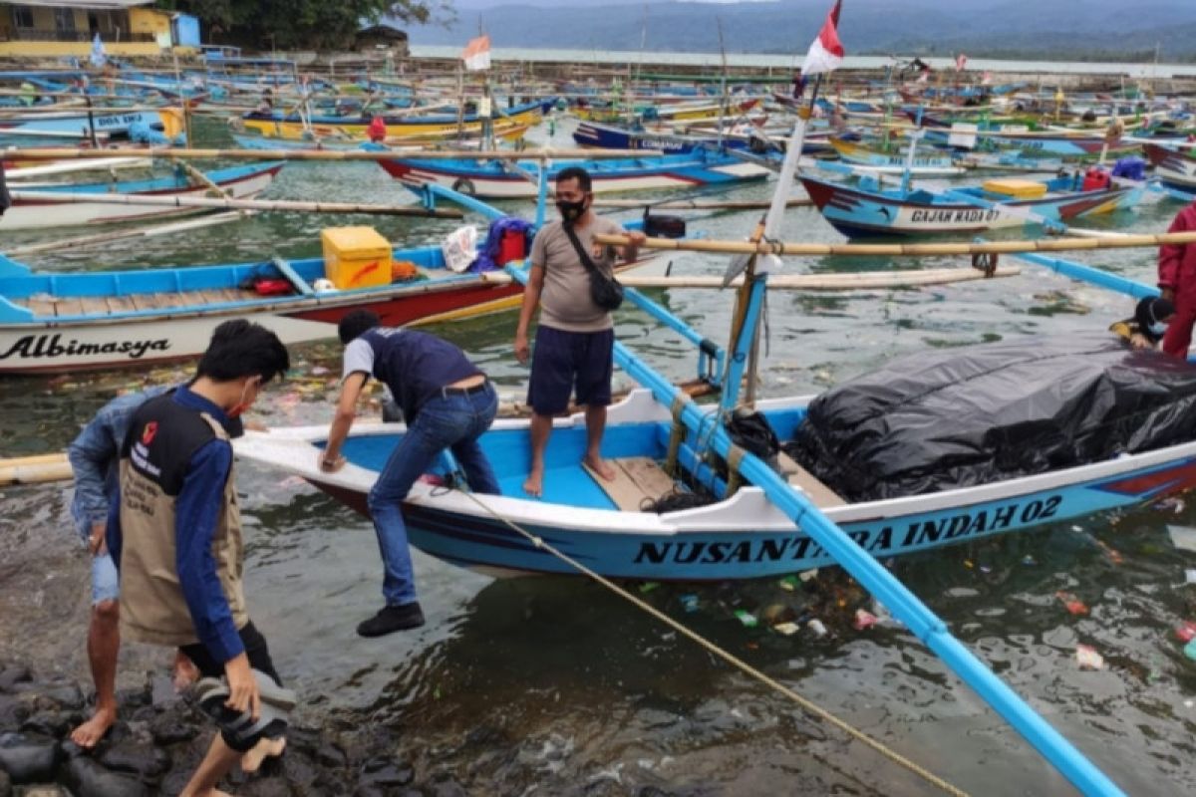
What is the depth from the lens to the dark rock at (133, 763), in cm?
439.8
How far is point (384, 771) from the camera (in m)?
4.617
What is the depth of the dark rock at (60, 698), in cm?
488.3
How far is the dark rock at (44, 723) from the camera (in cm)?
457.0
